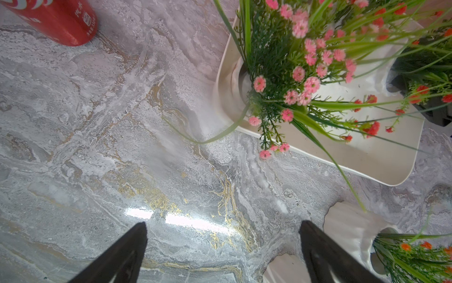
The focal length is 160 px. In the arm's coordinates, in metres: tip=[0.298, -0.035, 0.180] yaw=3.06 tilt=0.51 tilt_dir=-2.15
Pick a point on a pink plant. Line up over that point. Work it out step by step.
Pink plant: at (259, 84)
Going straight down, the gripper lands at: (197, 169)
Offset right in the image ≈ 0.035 m
Offset up in the image ≈ 0.090 m
Image right, in the arm's axes = (cos(yaw), sin(yaw)) = (cos(3.06), sin(3.06)) = (-0.997, 0.082)
Image up, in the arm's axes = (-sin(yaw), cos(yaw)) = (-0.082, -0.997)
Move = offset right · image right + offset up · image up = 0.035 · (-0.997, 0.082) + 0.090 · (-0.082, -0.997) = (-0.042, -0.087) m
New position = tip + move = (0.298, -0.035) + (-0.042, -0.087) = (0.256, -0.122) m
Distance to move = √((-0.042)² + (-0.087)²) = 0.097 m
Lined up before the move (within 0.02 m)? 0.097 ≥ 0.02, so no
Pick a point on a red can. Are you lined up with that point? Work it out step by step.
Red can: at (65, 20)
Going straight down, the gripper lands at: (197, 169)
Offset right in the image ≈ -0.142 m
Offset up in the image ≈ 0.168 m
Image right, in the arm's axes = (cos(yaw), sin(yaw)) = (cos(3.06), sin(3.06)) = (-0.997, 0.082)
Image up, in the arm's axes = (-sin(yaw), cos(yaw)) = (-0.082, -0.997)
Move = offset right · image right + offset up · image up = -0.142 · (-0.997, 0.082) + 0.168 · (-0.082, -0.997) = (0.128, -0.179) m
New position = tip + move = (0.298, -0.035) + (0.128, -0.179) = (0.426, -0.214) m
Distance to move = √(0.128² + (-0.179)²) = 0.220 m
Lined up (within 0.02 m)? 0.220 ≥ 0.02, so no
